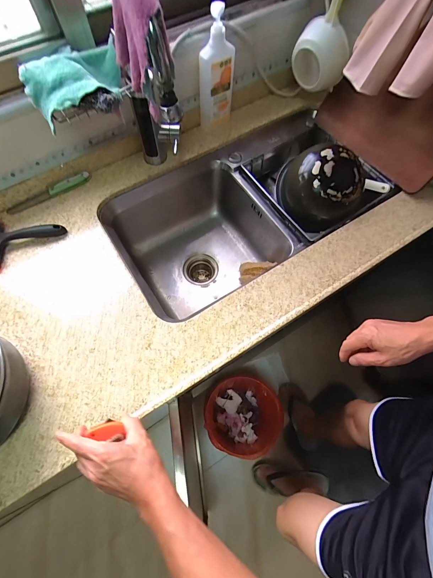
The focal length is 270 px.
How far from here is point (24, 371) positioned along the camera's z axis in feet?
1.608

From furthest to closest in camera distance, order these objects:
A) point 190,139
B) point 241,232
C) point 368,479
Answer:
1. point 368,479
2. point 241,232
3. point 190,139

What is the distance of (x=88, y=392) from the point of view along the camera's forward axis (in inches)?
19.17

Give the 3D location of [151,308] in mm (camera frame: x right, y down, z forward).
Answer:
(-135, 43, 555)

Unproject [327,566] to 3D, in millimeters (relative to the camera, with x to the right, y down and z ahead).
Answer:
(202, 506, 479)

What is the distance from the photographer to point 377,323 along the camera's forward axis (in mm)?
461

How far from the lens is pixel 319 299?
1.867 ft

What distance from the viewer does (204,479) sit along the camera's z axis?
3.657ft

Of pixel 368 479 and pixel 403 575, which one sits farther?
pixel 368 479

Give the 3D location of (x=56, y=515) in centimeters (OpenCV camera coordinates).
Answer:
(-65.0, 92.1, 104.2)

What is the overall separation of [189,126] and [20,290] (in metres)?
0.608

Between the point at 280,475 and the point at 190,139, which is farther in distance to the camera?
the point at 280,475

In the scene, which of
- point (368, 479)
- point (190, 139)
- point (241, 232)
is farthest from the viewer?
point (368, 479)

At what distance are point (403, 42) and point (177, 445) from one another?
35.52 inches

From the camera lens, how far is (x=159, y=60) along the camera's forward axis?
1.263 ft

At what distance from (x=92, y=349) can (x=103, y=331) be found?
39mm

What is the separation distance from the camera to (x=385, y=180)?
27.86 inches

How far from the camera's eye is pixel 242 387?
1.126 metres

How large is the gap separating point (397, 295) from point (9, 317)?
63.32 inches

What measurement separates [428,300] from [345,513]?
4.171 feet

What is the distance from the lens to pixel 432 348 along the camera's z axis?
1.352 feet

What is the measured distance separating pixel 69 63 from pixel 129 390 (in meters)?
0.585

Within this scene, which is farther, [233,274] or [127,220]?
[233,274]
